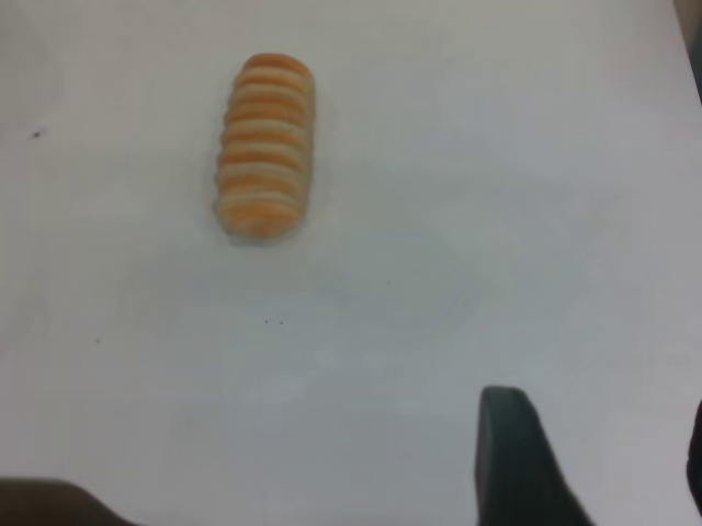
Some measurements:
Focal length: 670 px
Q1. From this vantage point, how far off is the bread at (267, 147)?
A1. It's 45.2 cm away.

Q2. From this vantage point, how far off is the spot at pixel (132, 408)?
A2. It's 41.7 cm away.

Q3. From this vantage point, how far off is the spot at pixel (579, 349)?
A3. It's 44.8 cm away.

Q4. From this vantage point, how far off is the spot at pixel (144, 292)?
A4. It's 45.1 cm away.

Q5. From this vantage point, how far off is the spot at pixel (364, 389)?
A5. It's 42.9 cm away.

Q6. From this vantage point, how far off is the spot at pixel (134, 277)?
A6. It's 45.5 cm away.

